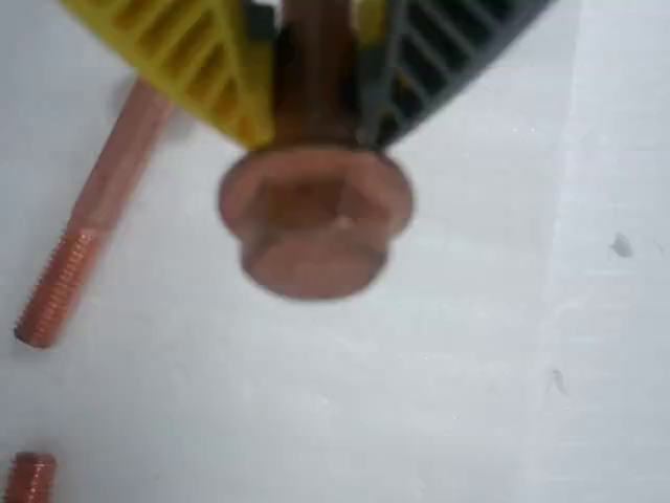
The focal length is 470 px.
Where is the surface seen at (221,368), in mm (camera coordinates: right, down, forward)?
(-50, 60, 231)

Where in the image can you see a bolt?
(314, 220)

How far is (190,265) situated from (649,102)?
0.724ft

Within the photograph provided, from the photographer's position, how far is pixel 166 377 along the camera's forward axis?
0.235 metres

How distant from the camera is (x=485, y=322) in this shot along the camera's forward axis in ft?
0.712

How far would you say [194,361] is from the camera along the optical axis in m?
0.233

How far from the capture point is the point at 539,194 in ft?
0.700

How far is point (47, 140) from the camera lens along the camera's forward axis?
23.7 cm

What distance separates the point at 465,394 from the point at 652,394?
0.269ft

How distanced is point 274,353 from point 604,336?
0.491 feet

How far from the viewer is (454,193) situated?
0.216m

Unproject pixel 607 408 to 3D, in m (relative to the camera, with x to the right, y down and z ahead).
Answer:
(0.127, 0.073, 0.214)

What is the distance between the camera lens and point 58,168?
0.237m

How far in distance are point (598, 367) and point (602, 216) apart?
67mm

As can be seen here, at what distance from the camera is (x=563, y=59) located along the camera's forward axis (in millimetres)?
210
